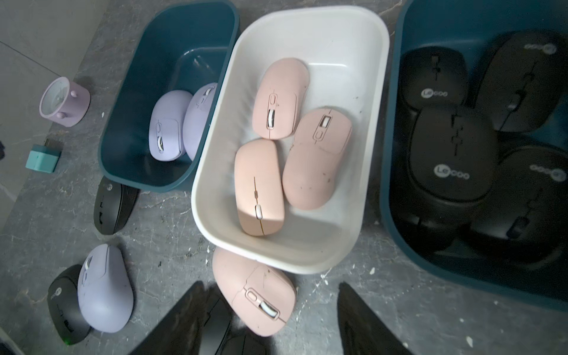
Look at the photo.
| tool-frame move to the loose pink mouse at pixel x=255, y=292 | Left by 0.7 inches, then down by 3.7 inches, then forward by 2.6 inches. |
